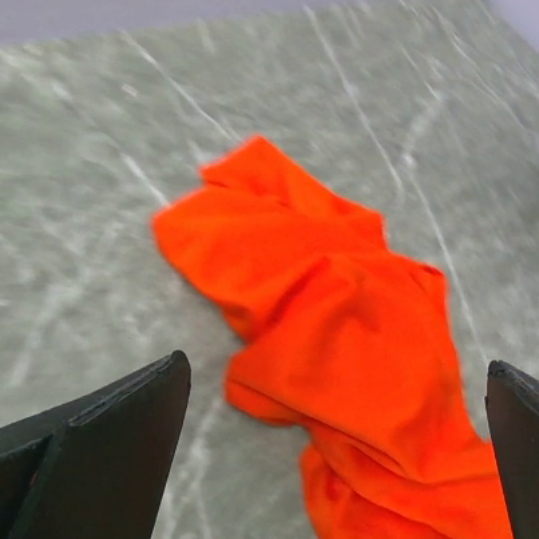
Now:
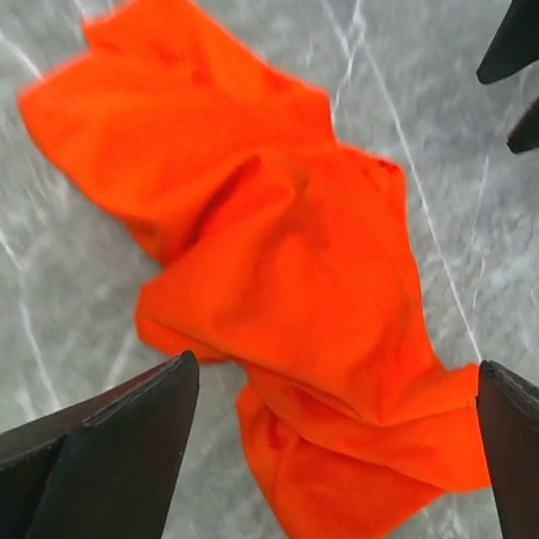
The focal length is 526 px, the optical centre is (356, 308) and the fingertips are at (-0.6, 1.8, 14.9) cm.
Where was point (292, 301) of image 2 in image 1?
[350, 371]
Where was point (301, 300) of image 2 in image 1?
[357, 371]
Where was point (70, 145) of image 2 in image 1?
[186, 251]
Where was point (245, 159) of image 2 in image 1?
[316, 260]
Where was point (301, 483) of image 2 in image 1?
[353, 533]
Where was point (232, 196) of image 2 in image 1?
[305, 287]
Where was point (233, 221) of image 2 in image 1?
[305, 306]
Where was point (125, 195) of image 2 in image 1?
[224, 287]
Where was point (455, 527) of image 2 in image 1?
out of view
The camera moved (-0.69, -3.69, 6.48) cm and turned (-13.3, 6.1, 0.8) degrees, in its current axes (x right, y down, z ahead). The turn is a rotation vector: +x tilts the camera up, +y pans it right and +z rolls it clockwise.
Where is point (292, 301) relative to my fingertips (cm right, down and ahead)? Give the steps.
Match in image 1: (350, 371)
Lens distortion: small
Without the rotation = (350, 371) rotated by (13.3, -6.1, -0.8) degrees = (294, 249)
Parallax in y = 249 - 301 = -52 px
Pixels from centre = 249 - 308 = -59 px
Depth = (focal length * move down - pixels from centre * move ahead) / parallax = (526 * (-3.69) - (-59) * 6.48) / (-52) = (-1940.94 - (-382.32)) / (-52) = -1558.62 / (-52) = 30.0 cm
Right of the camera = (x - centre x) * depth / focal length = (292 - 356) * 30.0 / 526 = -3.7 cm
Down from the camera = (y - centre y) * depth / focal length = (301 - 308) * 30.0 / 526 = -0.4 cm
Offset = (right, down, depth) - fingertips = (-3.7, -0.4, 30.0) - (-0.6, 1.8, 14.9) = (-3.1, -2.2, 15.1) cm
Between the fingers? no
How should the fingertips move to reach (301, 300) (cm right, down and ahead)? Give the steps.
Match in image 1: (357, 371)
Lens distortion: small
Without the rotation = (357, 371) rotated by (13.3, -6.1, -0.8) degrees = (301, 249)
Parallax in y = 249 - 300 = -51 px
Pixels from centre = 249 - 308 = -59 px
Depth = (focal length * move down - pixels from centre * move ahead) / parallax = (526 * (-3.69) - (-59) * 6.48) / (-51) = (-1940.94 - (-382.32)) / (-51) = -1558.62 / (-51) = 30.6 cm
Right of the camera = (x - centre x) * depth / focal length = (301 - 356) * 30.6 / 526 = -3.2 cm
Down from the camera = (y - centre y) * depth / focal length = (300 - 308) * 30.6 / 526 = -0.5 cm
Offset = (right, down, depth) - fingertips = (-3.2, -0.5, 30.6) - (-0.6, 1.8, 14.9) = (-2.6, -2.3, 15.7) cm
Between the fingers? no
